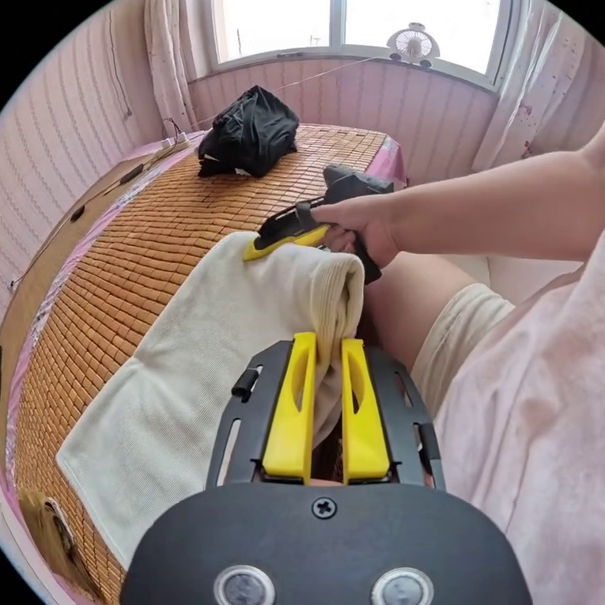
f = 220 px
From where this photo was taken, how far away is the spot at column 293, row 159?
25.4 inches
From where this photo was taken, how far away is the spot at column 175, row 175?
28.4 inches
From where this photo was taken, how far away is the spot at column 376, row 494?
1.6 inches
